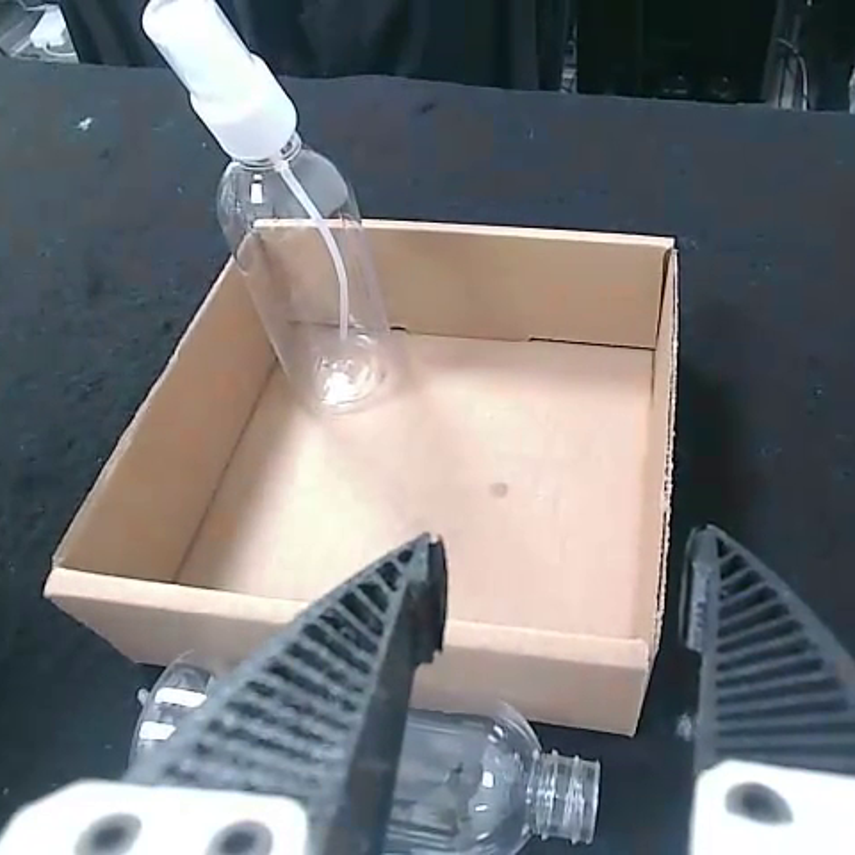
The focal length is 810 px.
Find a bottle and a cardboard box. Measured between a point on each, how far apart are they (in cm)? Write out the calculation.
Bottle: pixel (321, 316), depth ≈ 25.6 cm
Cardboard box: pixel (519, 444), depth ≈ 27.0 cm
Gap in the image plane ≈ 7.5 cm
Depth gap = 27.0 − 25.6 = 1.4 cm
Straight-line distance = √(gap in the image plane² + depth gap²) = √(7.5² + 1.4²) = 7.6 cm
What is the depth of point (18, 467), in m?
0.275
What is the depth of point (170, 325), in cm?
31.1
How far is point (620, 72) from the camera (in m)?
1.277
